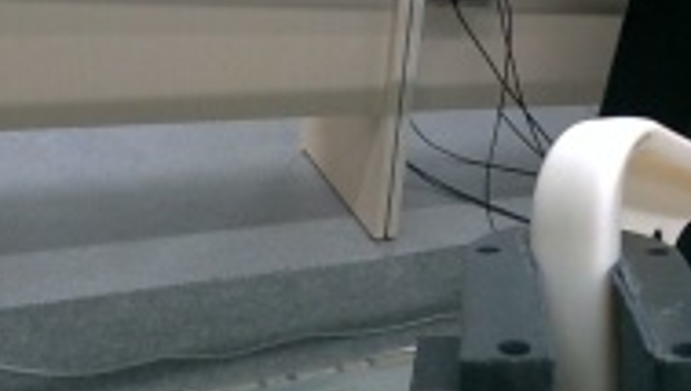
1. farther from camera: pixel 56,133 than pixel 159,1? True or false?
True.
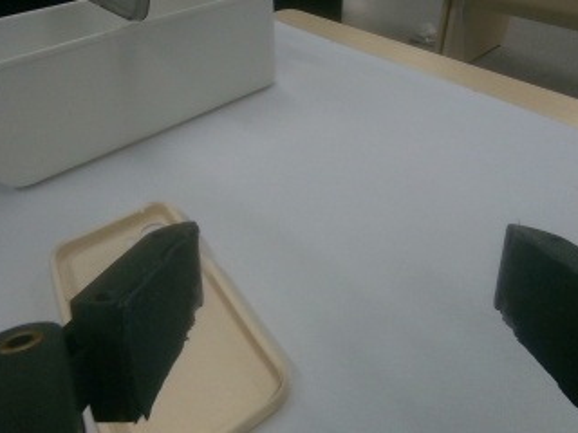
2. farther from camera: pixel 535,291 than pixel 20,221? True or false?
False.
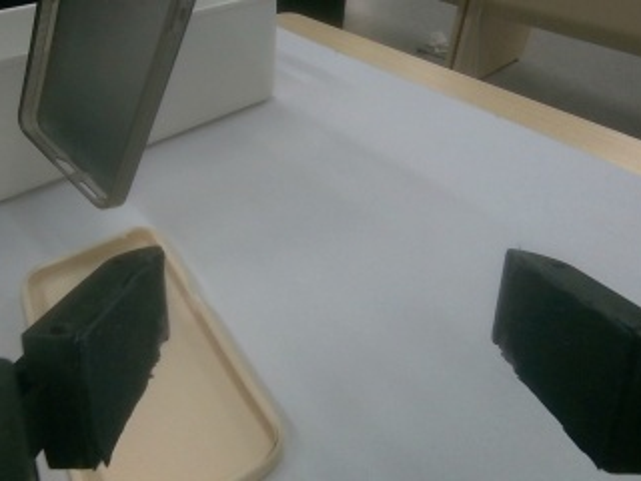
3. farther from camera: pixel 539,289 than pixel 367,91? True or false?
False.
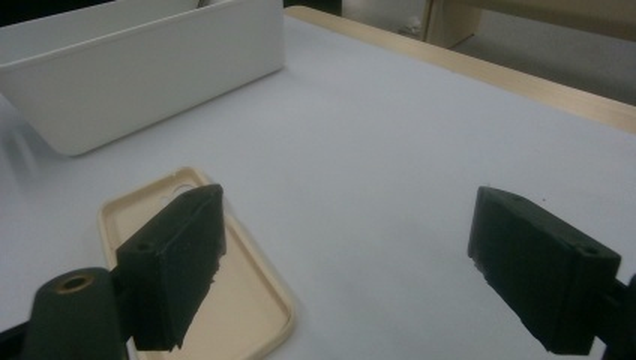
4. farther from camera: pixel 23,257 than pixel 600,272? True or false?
True.
